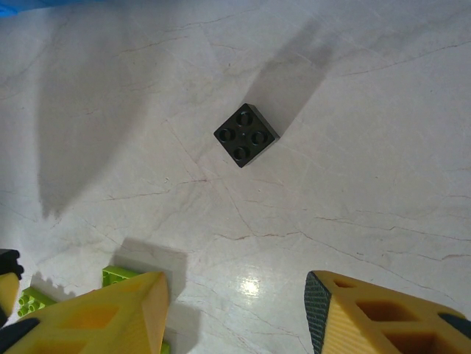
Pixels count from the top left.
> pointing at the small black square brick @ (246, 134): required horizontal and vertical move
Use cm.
Right: 0.7 cm / up: 1.3 cm.
